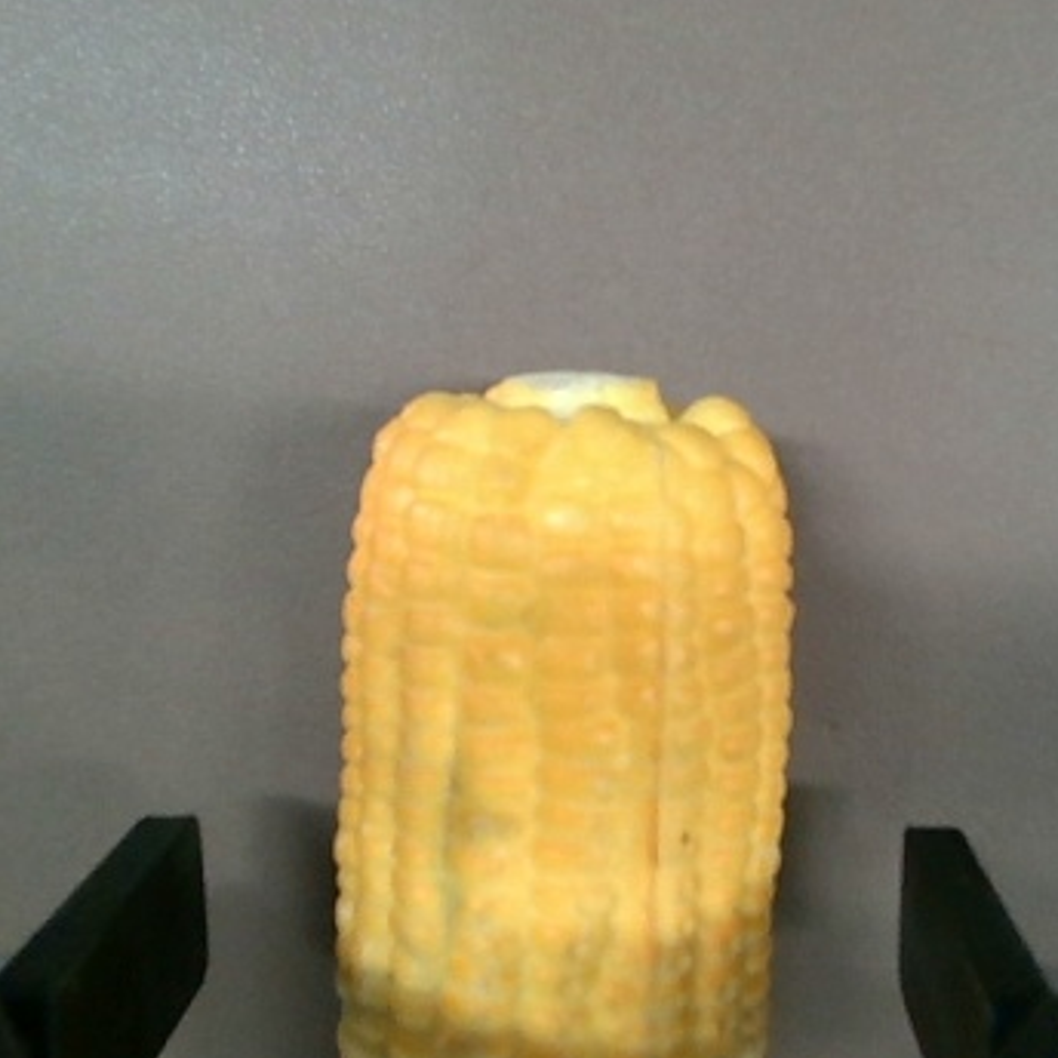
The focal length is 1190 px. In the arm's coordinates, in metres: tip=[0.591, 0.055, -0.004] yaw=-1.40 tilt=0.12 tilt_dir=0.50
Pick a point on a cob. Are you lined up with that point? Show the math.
Cob: at (567, 727)
Spot straight below the gripper: (563, 853)
Offset right in the image ≈ 0.005 m
Offset up in the image ≈ 0.029 m
Image right, in the arm's axes = (cos(yaw), sin(yaw)) = (cos(-1.40), sin(-1.40)) = (0.170, -0.985)
Image up, in the arm's axes = (-sin(yaw), cos(yaw)) = (0.985, 0.170)
Move = offset right × image right + offset up × image up = 0.005 × (0.170, -0.985) + 0.029 × (0.985, 0.170) = (0.029, 0.000) m
Goal = tip + move = (0.591, 0.055) + (0.029, 0.000) = (0.620, 0.055) m
Distance to move = √(0.029² + 0.000²) = 0.029 m
Lined up (within 0.02 m)? 0.029 ≥ 0.02, so no
